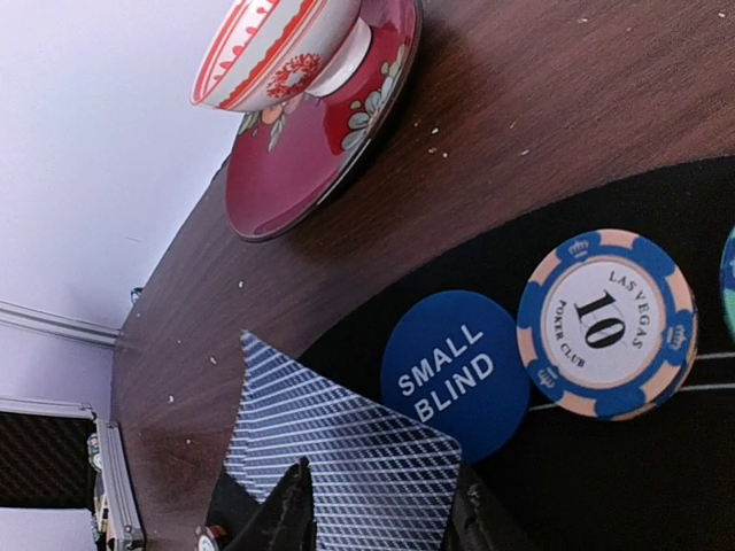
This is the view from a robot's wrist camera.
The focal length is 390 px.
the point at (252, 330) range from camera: 20.0cm
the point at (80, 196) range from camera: 33.1cm
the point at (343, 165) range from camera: 14.3cm
